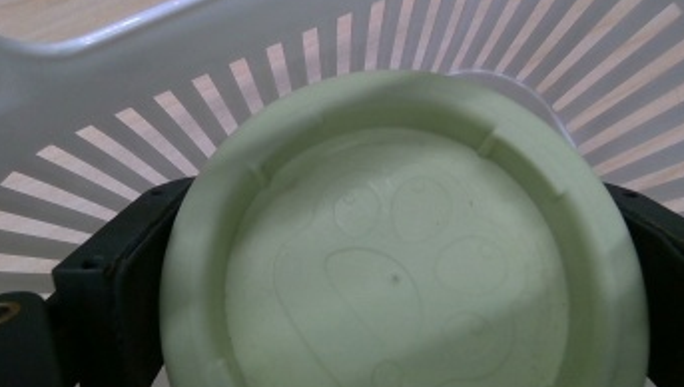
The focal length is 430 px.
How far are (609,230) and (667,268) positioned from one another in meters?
0.01

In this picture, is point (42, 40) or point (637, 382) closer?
point (637, 382)

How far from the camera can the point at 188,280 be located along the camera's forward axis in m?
0.07

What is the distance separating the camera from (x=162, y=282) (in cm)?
7.0

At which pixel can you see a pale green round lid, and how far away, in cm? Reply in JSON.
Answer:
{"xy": [401, 258], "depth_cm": 7.2}

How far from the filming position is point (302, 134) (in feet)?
0.25

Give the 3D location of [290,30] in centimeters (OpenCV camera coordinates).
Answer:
(-1.1, -3.4, 8.9)

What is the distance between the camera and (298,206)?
7.5 centimetres

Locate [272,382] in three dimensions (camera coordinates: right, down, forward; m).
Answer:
(-0.011, 0.029, 0.068)

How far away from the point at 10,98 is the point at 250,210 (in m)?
0.04

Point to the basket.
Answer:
[563,28]

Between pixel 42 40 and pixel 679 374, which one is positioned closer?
pixel 679 374

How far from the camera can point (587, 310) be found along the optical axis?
0.220 ft

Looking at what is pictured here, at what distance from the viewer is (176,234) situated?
0.233ft

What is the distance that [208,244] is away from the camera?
7.0cm

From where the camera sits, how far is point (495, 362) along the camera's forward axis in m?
0.07

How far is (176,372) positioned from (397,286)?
0.04 meters

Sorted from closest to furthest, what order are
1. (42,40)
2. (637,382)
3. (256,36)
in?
(637,382) < (256,36) < (42,40)

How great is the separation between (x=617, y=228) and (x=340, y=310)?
0.152 feet
